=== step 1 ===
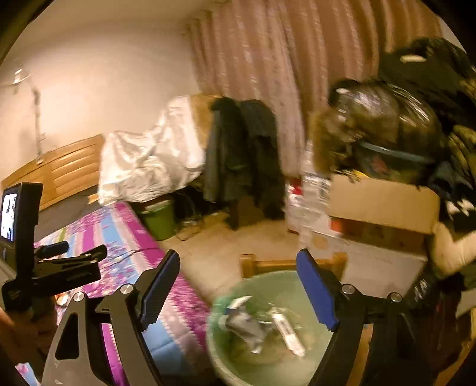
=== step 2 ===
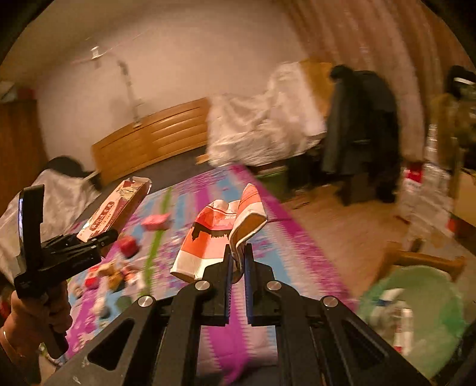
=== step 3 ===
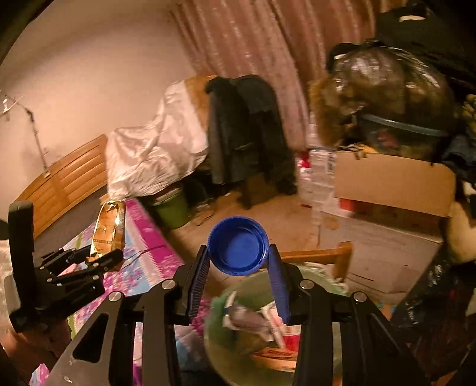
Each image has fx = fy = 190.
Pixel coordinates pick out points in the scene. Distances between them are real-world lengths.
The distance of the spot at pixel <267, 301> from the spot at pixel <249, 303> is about 4.4 centimeters.
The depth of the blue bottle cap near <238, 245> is 11.8 centimeters.
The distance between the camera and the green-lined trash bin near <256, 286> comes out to 33.1 centimeters.
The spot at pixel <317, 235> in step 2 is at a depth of 111.4 centimeters.
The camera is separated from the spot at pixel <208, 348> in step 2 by 23.6 centimeters.
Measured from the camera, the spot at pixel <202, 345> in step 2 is 24.1 centimeters away.
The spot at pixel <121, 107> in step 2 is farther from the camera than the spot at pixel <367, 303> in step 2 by 140.3 centimeters.
